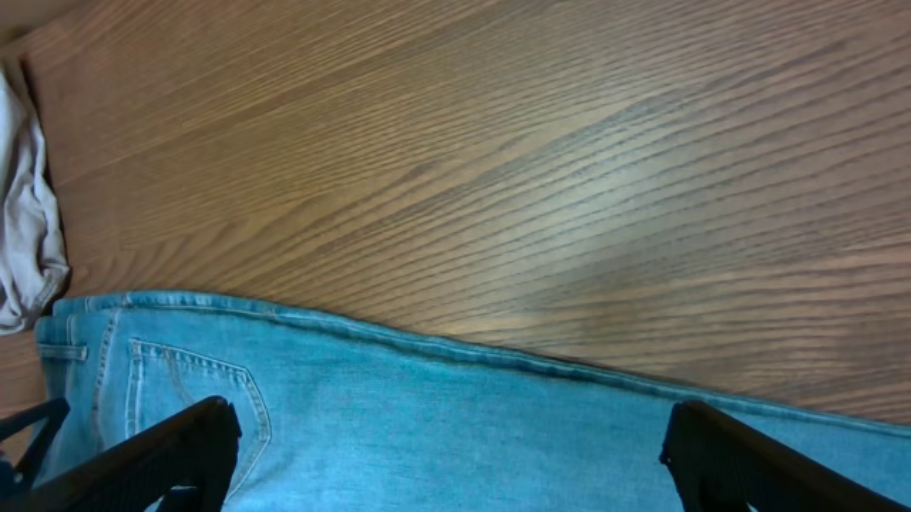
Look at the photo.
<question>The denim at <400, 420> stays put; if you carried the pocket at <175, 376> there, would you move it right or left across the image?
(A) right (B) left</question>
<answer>(A) right</answer>
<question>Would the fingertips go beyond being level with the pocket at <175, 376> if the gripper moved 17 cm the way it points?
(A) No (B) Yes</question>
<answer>(A) No</answer>
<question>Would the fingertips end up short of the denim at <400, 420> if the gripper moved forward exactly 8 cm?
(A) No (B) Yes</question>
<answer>(B) Yes</answer>
